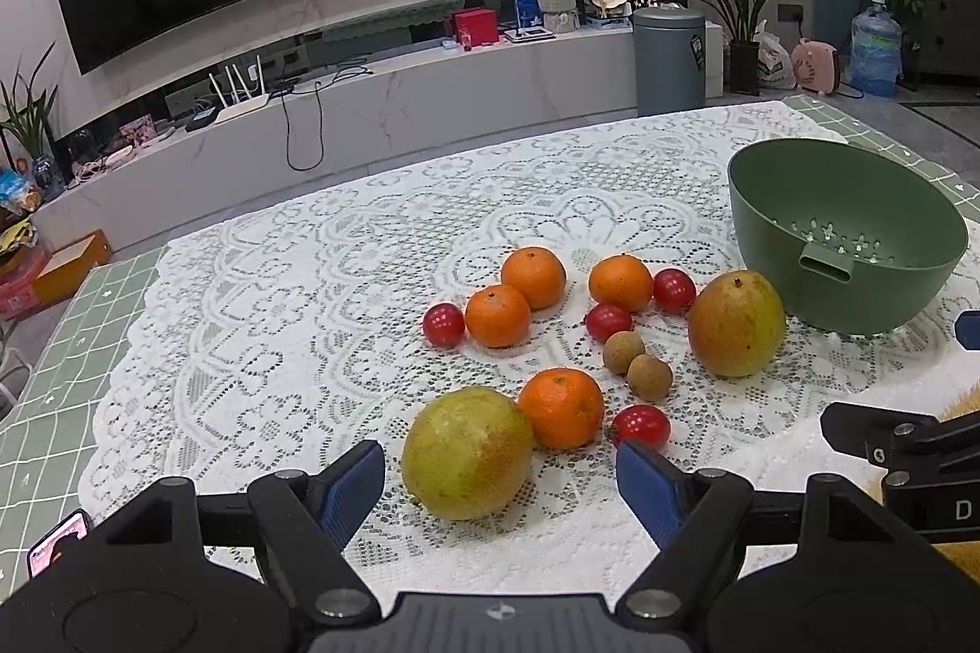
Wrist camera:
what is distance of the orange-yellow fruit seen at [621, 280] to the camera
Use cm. 35.1
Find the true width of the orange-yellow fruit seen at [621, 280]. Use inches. 1.7
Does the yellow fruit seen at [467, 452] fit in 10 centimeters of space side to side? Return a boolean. True
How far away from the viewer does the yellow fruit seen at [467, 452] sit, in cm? 24.0
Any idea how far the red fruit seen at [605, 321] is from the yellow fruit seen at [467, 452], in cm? 14.7
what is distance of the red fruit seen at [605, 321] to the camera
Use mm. 343
